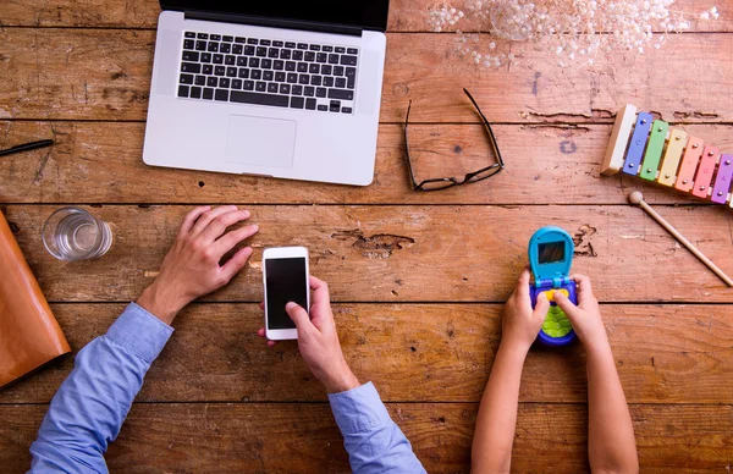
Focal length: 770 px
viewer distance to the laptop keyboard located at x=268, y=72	1129 mm
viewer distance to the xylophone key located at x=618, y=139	1128 mm
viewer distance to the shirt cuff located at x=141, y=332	1086 mm
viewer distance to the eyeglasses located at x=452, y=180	1137 mm
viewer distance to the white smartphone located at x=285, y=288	1084 mm
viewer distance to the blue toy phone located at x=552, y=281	1120 mm
